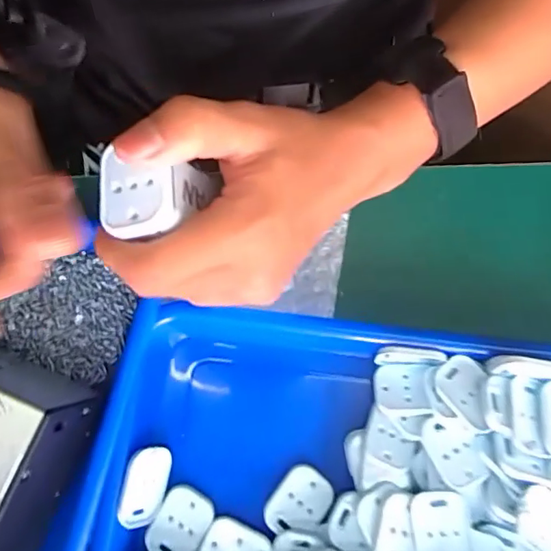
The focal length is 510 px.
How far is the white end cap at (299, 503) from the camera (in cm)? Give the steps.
Opposite edges: (319, 472), (274, 533)
Actual size ~ 4.4 cm
Apparent size = sqrt((319 - 274)**2 + (533 - 472)**2) = 76 px
Depth = focal length * actual size / apparent size = 510 * 4.4 / 76 = 29.5 cm
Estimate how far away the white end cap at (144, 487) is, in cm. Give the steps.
Opposite edges: (155, 445), (134, 529)
Actual size ~ 4.9 cm
Apparent size = sqrt((155 - 134)**2 + (529 - 445)**2) = 87 px
Depth = focal length * actual size / apparent size = 510 * 4.9 / 87 = 28.7 cm
